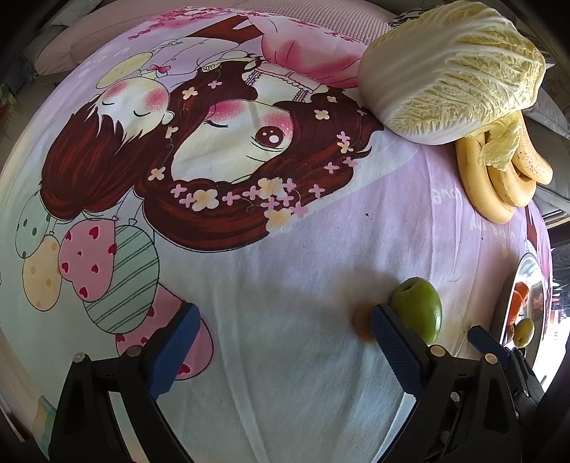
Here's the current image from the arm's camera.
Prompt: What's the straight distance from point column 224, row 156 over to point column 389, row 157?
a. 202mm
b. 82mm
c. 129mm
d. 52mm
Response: c

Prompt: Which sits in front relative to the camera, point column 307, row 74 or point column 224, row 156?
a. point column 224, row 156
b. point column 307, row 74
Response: a

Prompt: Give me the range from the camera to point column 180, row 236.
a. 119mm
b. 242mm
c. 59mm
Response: a

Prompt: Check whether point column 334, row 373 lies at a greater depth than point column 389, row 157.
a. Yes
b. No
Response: b

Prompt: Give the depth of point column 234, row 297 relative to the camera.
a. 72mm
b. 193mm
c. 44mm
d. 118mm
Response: d

